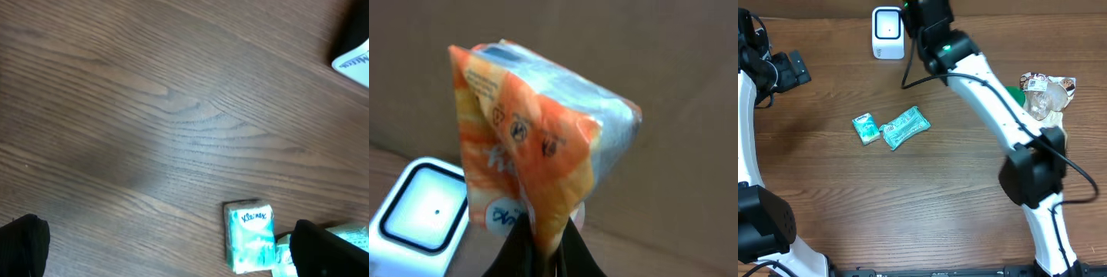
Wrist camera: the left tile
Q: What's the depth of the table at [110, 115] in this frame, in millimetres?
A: 281 mm
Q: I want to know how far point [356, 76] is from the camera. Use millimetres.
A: 325 mm
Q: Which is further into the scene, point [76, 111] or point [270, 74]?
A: point [270, 74]
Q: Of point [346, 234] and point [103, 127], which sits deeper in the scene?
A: point [346, 234]
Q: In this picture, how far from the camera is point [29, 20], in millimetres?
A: 259 mm
